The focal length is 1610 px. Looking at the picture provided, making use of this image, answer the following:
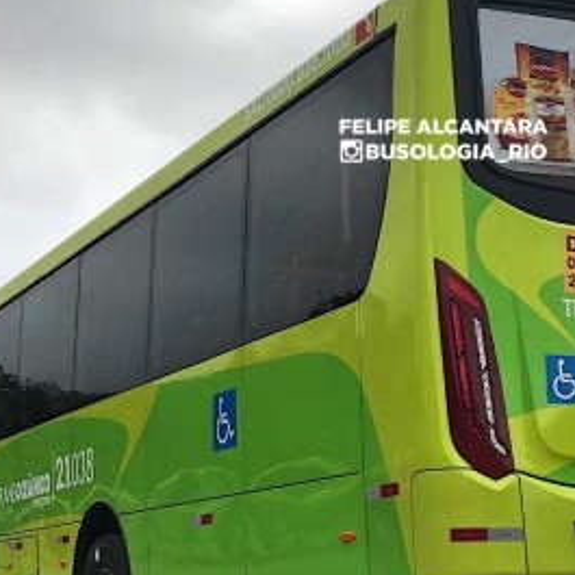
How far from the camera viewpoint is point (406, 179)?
7.61m

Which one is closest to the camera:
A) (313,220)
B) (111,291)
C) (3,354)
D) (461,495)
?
(461,495)

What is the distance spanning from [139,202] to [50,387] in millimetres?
2146

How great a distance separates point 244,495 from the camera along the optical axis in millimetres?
9041

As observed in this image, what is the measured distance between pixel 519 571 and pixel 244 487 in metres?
2.31

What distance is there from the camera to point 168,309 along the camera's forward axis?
411 inches

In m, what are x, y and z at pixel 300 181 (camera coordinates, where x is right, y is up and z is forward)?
(0.07, 0.58, 8.80)

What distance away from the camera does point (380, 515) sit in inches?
297

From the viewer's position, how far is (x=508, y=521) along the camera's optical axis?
716 cm

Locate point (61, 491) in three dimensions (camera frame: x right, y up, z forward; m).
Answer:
(-1.70, -1.54, 12.21)

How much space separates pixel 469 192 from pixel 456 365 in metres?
0.85

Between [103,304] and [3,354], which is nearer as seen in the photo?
[103,304]

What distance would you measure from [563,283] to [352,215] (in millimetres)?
1154

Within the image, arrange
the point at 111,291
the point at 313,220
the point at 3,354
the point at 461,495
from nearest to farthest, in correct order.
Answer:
the point at 461,495, the point at 313,220, the point at 111,291, the point at 3,354

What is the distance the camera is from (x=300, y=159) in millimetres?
8836

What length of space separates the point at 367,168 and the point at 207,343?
6.96ft

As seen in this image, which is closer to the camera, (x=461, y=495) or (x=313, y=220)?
(x=461, y=495)

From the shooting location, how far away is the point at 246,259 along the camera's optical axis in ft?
30.6

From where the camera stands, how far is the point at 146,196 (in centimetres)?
1122

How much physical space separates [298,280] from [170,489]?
2.08m

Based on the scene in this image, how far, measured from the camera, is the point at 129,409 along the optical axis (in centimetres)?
1086

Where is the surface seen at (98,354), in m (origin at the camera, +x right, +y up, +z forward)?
(-1.36, -0.49, 11.68)

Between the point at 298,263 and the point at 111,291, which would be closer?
the point at 298,263
